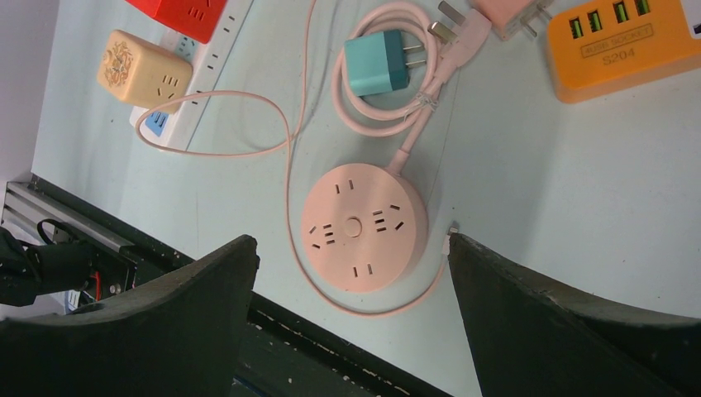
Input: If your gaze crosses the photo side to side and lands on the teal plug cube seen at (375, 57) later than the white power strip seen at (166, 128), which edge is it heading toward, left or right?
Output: Right
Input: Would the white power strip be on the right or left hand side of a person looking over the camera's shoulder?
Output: Left
